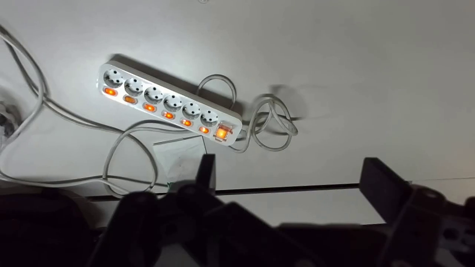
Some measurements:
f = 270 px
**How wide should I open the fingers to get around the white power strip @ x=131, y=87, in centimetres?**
About 7.8 cm.

